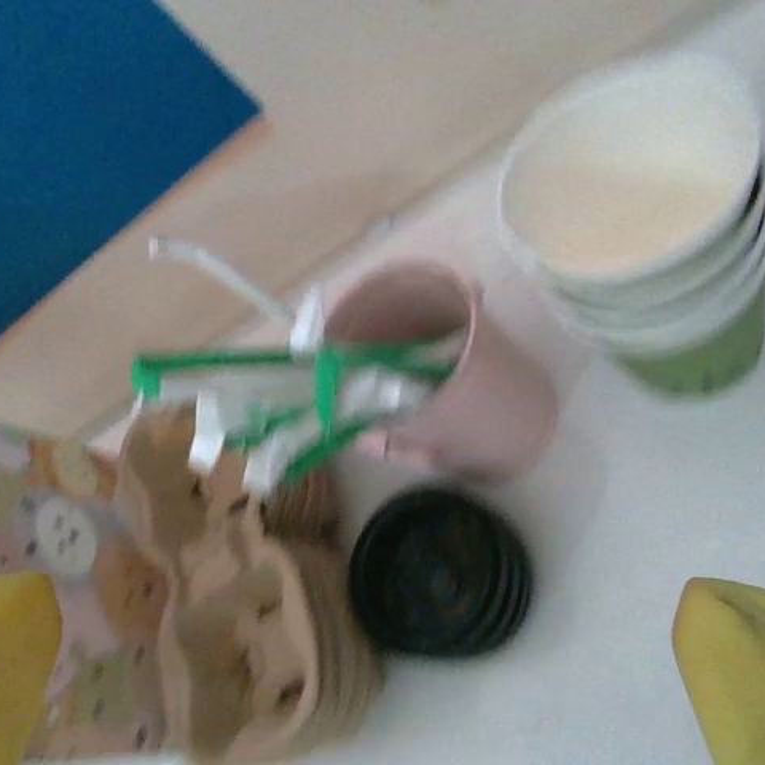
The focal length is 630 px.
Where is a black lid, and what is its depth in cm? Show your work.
Position in the image: (440, 571)
Endpoints: (349, 559), (533, 586)
Apparent size = sqrt((533 - 349)**2 + (586 - 559)**2) = 186 px
Actual size ~ 10.1 cm
Distance from the camera = focal length * actual size / apparent size = 630 * 10.1 / 186 = 34.2 cm
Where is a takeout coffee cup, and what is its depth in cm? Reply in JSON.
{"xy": [641, 223], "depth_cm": 22.3}
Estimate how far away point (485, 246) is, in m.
0.446
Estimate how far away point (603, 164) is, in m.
0.241
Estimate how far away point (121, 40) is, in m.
0.387
